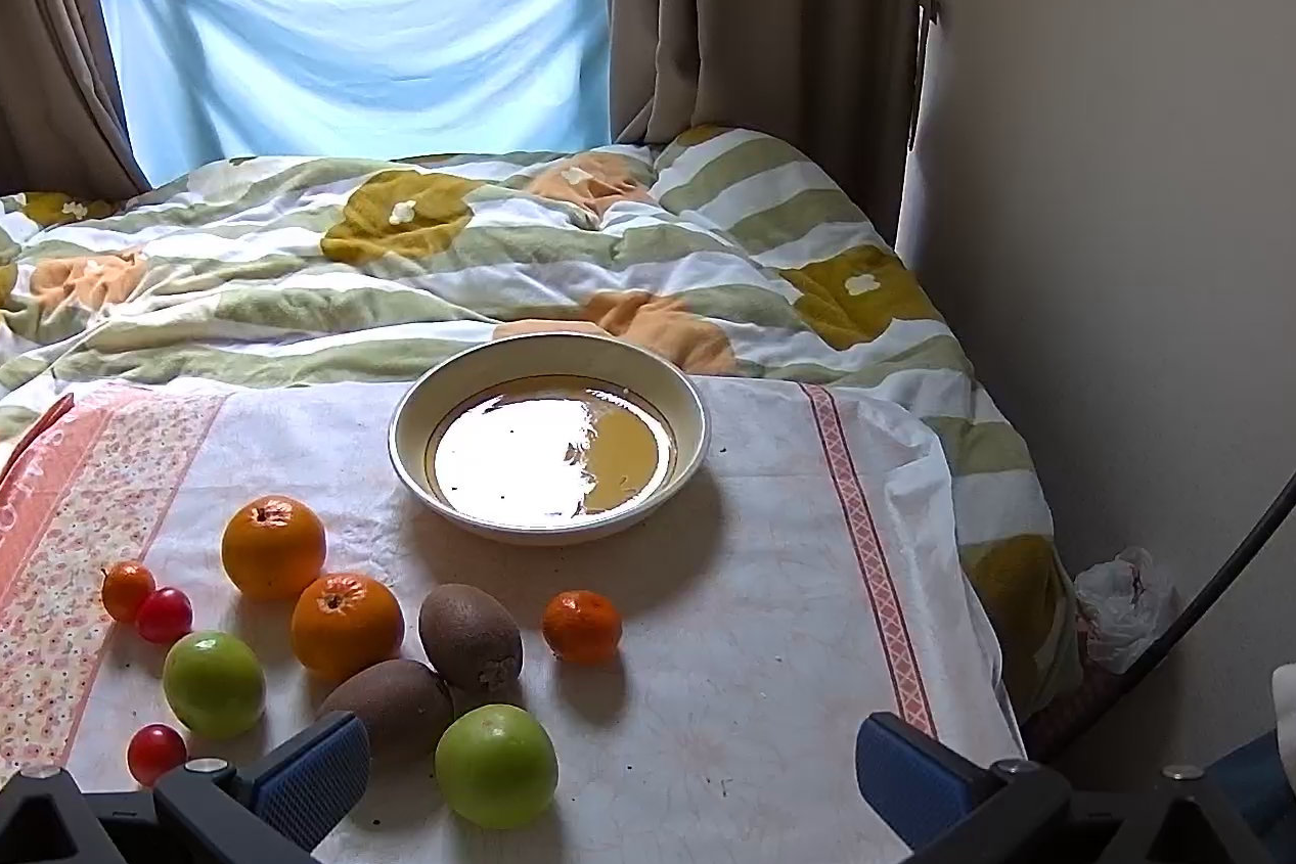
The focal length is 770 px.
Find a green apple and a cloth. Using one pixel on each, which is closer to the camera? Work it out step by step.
Green apple: pixel (495, 757), depth ≈ 30.0 cm
Cloth: pixel (746, 18), depth ≈ 108.9 cm
Compare the depths: 30.0 < 108.9
Closer to the camera: green apple
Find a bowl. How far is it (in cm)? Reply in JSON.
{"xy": [615, 364], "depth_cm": 52.6}
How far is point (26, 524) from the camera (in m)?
0.447
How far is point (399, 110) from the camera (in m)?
1.439
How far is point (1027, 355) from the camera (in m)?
1.021
